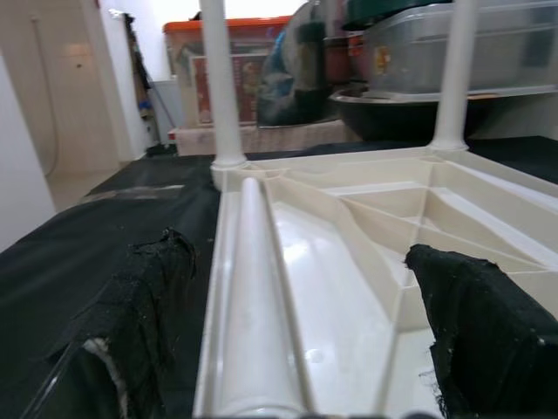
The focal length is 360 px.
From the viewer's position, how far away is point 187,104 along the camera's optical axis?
40.64 inches

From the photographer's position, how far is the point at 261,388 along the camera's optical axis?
15.5 cm

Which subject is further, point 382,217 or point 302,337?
point 382,217

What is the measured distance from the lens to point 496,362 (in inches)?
2.64

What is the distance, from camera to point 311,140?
102.0 centimetres

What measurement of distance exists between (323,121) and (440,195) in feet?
2.160

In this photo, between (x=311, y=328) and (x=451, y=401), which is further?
(x=311, y=328)

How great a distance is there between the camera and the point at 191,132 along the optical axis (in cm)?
100.1

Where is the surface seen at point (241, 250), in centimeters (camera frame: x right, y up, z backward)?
(-3.4, -3.3, -28.7)

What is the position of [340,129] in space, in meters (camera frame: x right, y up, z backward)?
(0.161, 0.227, -1.015)

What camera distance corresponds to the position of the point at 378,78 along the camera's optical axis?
764 millimetres

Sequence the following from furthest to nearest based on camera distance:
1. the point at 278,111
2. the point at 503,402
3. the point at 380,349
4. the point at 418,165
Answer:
1. the point at 278,111
2. the point at 418,165
3. the point at 380,349
4. the point at 503,402

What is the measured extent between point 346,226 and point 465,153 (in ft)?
0.849

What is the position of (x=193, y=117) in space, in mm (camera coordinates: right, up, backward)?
(-262, 269, -1040)

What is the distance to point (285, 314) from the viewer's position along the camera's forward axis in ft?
0.739

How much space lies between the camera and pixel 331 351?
0.203m

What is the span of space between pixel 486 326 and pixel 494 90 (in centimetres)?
67.3

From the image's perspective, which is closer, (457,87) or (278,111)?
(457,87)

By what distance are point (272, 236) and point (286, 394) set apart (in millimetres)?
193

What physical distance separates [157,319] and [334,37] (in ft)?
3.519

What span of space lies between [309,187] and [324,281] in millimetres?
155

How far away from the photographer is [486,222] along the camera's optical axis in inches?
13.76

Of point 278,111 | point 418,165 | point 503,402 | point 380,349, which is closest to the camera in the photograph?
point 503,402
